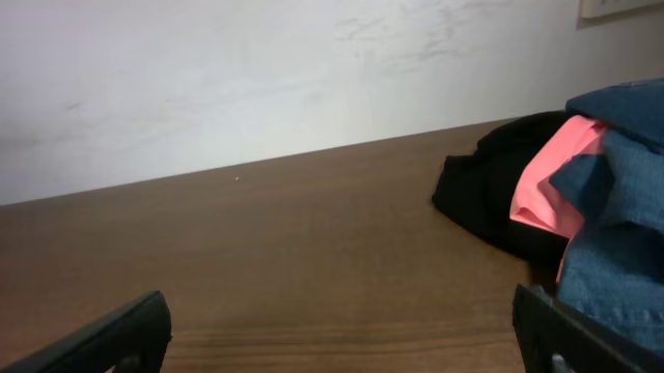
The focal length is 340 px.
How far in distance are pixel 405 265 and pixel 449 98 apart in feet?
1.171

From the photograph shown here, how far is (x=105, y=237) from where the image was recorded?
1.690 feet

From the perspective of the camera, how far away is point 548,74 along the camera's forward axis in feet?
1.798

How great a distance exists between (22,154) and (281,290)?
685 mm

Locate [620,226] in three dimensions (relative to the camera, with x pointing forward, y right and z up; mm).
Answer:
(249, 218, -31)

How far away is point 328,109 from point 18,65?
1.807 feet

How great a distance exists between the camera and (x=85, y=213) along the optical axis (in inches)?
23.91

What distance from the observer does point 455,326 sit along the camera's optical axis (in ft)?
0.876

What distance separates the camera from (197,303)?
351mm

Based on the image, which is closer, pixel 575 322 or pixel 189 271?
pixel 575 322

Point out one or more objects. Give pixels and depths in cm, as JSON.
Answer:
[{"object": "white wall", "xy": [260, 73], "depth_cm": 57.2}, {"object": "denim", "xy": [623, 219], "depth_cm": 21.8}]

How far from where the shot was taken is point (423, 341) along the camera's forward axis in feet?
0.861

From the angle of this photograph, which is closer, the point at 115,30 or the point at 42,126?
the point at 115,30

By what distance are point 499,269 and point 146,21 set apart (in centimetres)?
61.4

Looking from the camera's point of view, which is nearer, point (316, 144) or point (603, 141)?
point (603, 141)

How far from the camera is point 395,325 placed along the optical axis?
0.916 feet

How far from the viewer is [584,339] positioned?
0.067 meters

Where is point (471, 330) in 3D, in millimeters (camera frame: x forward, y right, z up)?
(263, 112, -114)
